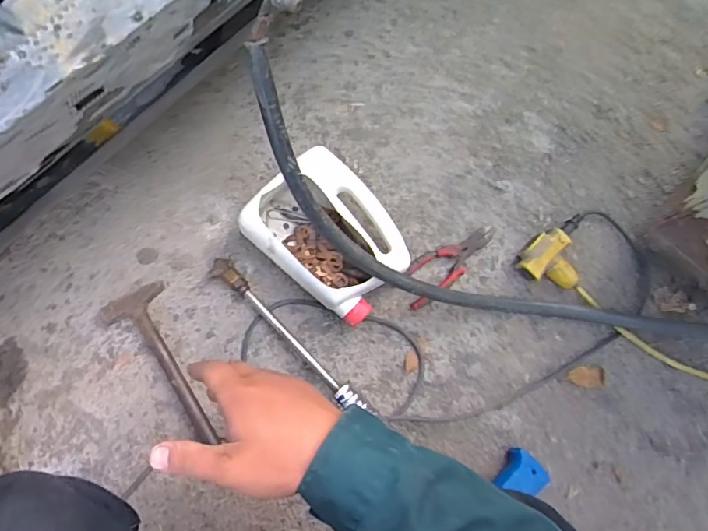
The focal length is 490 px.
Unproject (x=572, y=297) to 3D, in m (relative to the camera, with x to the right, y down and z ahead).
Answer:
(0.337, 0.049, 0.780)

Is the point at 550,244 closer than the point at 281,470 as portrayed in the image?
No

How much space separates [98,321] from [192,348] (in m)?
0.15

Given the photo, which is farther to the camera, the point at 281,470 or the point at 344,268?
the point at 344,268

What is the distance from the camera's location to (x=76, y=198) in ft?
2.45

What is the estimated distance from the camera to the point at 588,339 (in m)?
0.78

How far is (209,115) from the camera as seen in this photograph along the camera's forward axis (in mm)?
802

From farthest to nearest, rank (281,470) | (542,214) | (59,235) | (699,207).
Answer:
(542,214) > (59,235) > (699,207) > (281,470)

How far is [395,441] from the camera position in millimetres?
342

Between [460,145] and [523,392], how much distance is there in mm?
404

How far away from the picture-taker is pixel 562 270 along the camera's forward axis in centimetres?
75.5

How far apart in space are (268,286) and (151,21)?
1.453 feet

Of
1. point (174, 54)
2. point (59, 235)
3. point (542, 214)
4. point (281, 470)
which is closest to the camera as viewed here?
point (281, 470)

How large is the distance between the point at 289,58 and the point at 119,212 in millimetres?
378

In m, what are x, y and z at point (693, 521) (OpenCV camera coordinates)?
(0.488, 0.369, 0.738)

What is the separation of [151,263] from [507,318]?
555 millimetres

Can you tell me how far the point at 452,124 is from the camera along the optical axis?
0.83 m

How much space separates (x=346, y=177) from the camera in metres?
0.73

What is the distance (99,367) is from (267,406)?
1.542 feet

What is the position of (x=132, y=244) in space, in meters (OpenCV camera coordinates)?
(-0.345, -0.032, 0.746)

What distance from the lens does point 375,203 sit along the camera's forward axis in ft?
2.38

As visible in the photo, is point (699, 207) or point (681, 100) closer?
point (699, 207)

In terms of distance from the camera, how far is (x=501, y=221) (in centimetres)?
80.4
